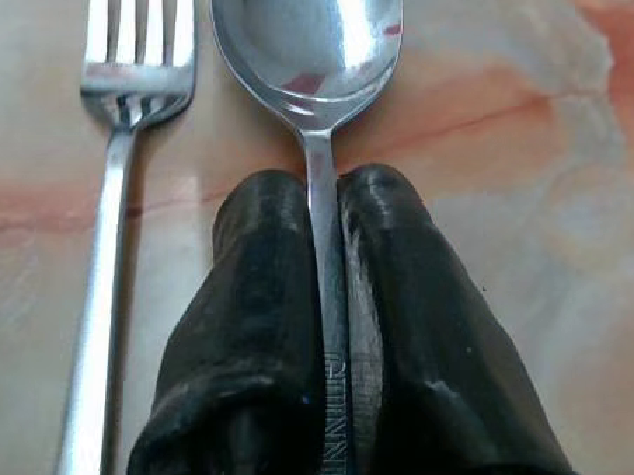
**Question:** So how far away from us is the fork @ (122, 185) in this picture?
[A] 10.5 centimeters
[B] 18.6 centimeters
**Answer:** A

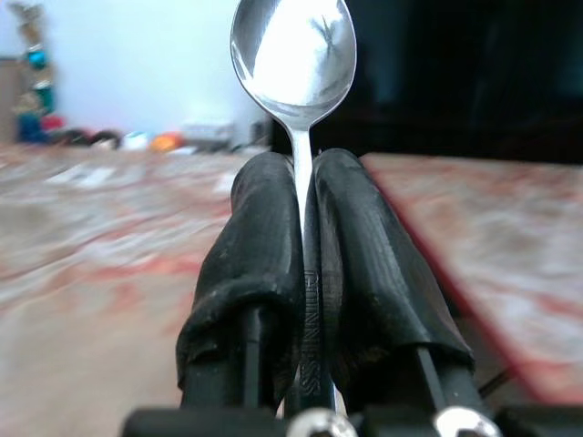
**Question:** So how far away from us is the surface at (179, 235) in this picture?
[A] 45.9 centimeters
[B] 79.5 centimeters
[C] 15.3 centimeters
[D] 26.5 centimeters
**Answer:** A

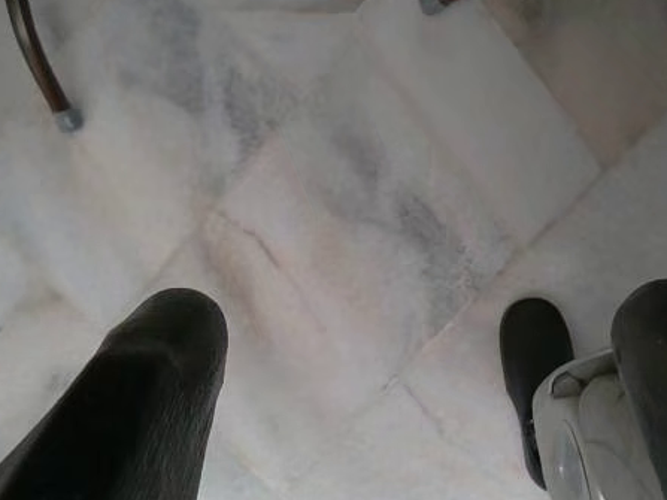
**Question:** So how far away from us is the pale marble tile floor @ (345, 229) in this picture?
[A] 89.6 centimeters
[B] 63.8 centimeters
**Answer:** B

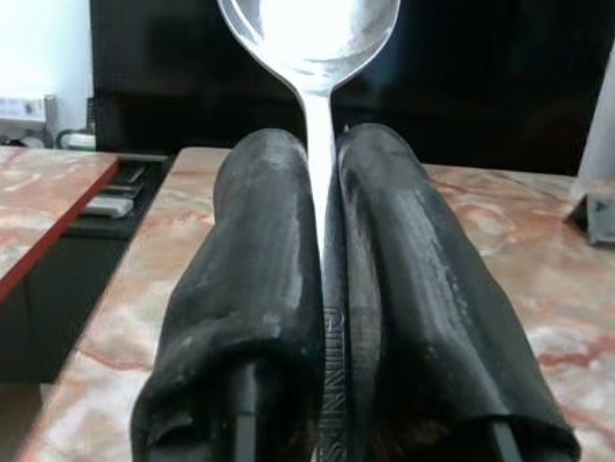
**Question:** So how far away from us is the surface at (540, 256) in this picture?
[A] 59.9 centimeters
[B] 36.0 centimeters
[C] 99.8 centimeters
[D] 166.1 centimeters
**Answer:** A

